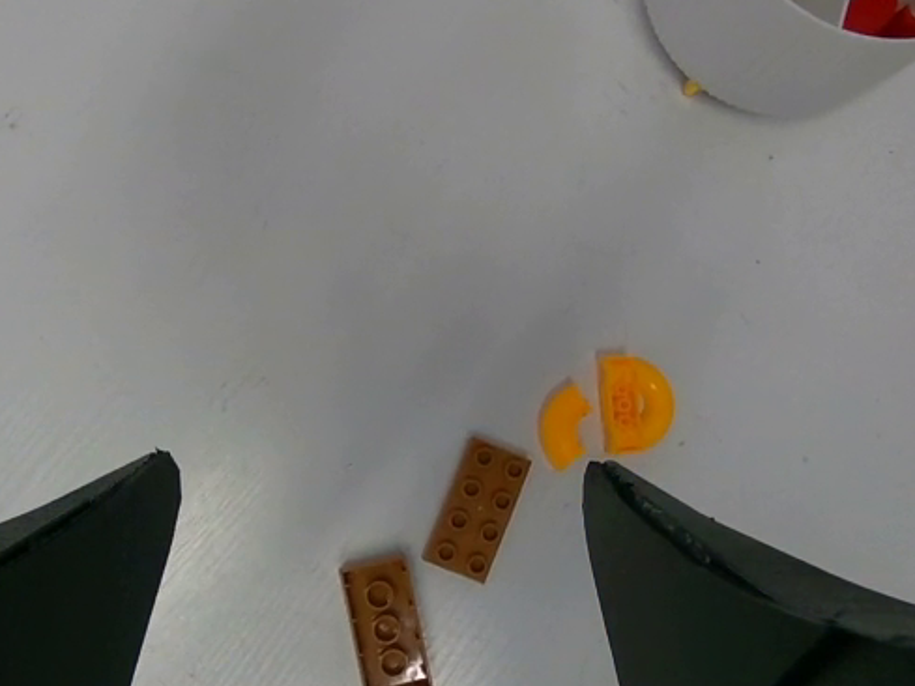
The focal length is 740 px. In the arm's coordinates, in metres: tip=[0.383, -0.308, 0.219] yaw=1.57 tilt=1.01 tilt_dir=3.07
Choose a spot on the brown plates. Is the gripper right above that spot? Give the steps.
Brown plates: at (388, 628)
Spot straight below the gripper: (355, 472)
Offset right in the image ≈ 0.016 m
Offset up in the image ≈ -0.073 m
Image right, in the arm's axes = (cos(yaw), sin(yaw)) = (cos(1.57), sin(1.57)) = (0.001, 1.000)
Image up, in the arm's axes = (-sin(yaw), cos(yaw)) = (-1.000, 0.001)
Move = offset right * image right + offset up * image up = 0.016 * (0.001, 1.000) + (-0.073) * (-1.000, 0.001) = (0.073, 0.016) m
Target = tip + move = (0.383, -0.308) + (0.073, 0.016) = (0.456, -0.292) m
Distance to move = sqrt(0.073^2 + 0.016^2) = 0.075 m
Lined up (within 0.02 m)? 0.075 >= 0.02, so no
